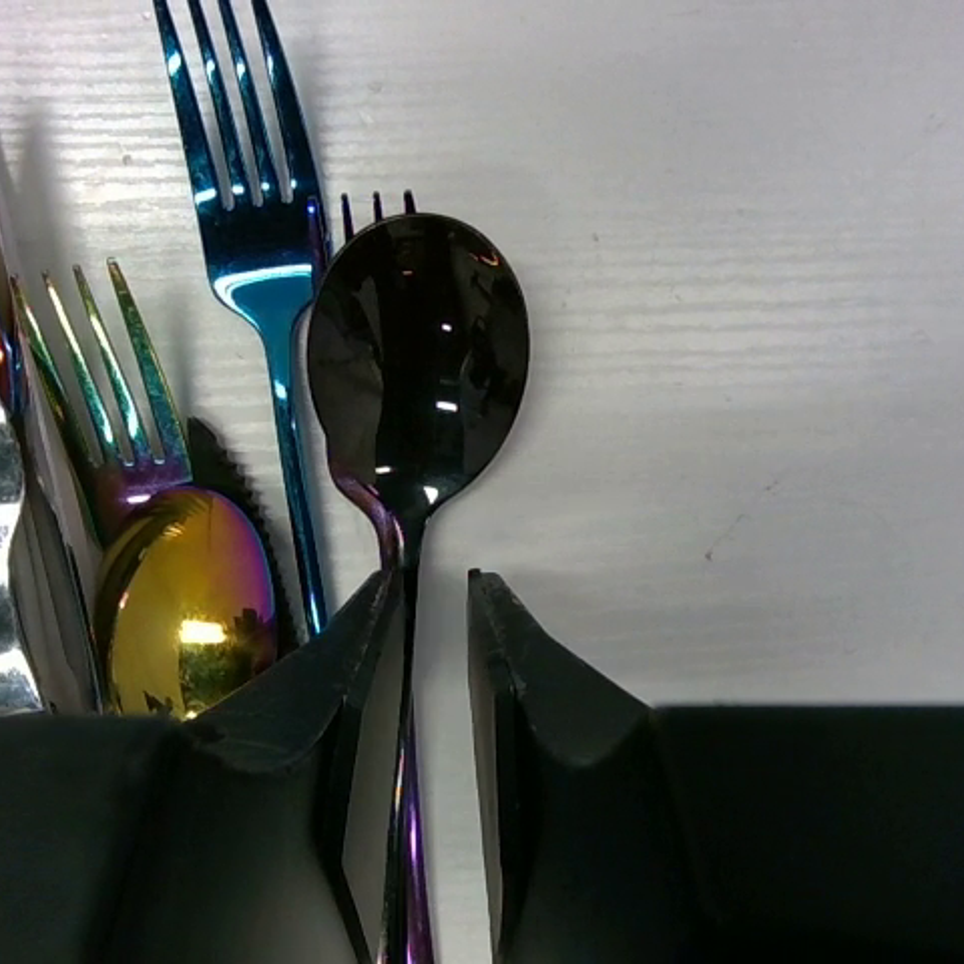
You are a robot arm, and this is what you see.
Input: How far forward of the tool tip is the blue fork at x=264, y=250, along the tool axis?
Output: Approximately 4.6 cm.
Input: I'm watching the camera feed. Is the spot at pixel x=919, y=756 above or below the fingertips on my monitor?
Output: Below.
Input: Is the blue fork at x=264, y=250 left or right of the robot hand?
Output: Left.
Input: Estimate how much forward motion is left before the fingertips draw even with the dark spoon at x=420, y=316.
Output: Approximately 2.8 cm.
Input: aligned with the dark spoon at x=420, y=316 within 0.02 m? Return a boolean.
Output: False
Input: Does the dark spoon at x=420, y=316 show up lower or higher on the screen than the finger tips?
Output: Higher.
